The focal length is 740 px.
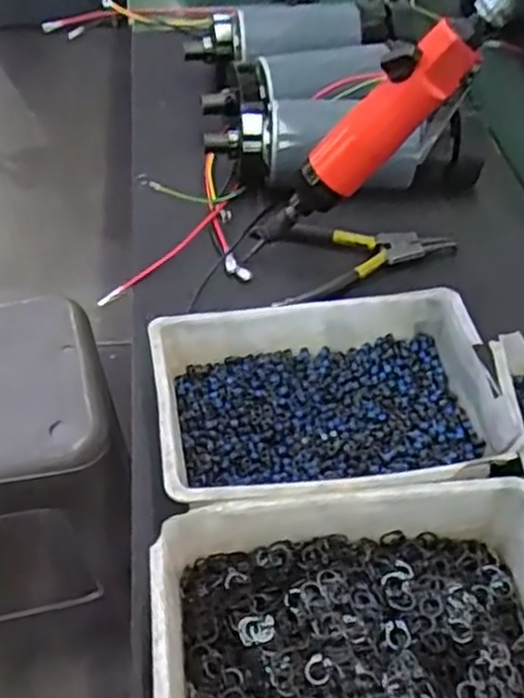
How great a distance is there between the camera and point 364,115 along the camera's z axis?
0.52 m

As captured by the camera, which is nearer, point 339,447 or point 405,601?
point 405,601

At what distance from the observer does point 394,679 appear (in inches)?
14.12

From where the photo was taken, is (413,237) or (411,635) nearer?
(411,635)

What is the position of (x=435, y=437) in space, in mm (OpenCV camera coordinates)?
(108, 56, 471)

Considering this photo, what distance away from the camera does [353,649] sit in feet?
1.21

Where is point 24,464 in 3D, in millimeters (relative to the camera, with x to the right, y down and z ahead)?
(-264, 129, 799)

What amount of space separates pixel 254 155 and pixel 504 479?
366 millimetres

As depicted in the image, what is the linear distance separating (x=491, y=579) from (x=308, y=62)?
51.4 centimetres

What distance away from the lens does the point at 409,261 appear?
61.2cm

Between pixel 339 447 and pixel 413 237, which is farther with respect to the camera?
pixel 413 237

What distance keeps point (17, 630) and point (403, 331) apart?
762mm

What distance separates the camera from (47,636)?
993mm

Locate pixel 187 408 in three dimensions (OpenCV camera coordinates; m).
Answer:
(-0.048, 0.038, 0.472)

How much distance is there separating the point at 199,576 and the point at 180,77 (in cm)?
59.6

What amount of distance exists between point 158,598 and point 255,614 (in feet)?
0.18

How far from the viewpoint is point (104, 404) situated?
34.35 inches

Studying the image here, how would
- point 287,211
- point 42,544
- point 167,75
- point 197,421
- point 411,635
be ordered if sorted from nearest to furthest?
point 411,635 < point 197,421 < point 287,211 < point 167,75 < point 42,544

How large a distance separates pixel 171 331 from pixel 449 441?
0.628 feet

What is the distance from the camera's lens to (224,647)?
1.207 feet

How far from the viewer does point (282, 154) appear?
0.66 meters

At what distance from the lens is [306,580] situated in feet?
1.27

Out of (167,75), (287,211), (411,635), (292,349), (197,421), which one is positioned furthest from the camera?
(167,75)
